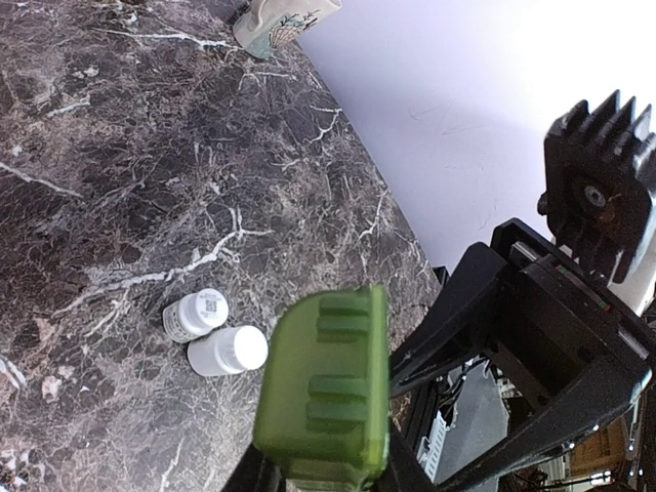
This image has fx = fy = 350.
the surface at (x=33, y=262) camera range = 0.171 m.
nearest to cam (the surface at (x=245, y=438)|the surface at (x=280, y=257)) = The surface at (x=245, y=438).
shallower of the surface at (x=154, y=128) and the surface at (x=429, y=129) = The surface at (x=154, y=128).
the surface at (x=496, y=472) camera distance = 0.088 m.
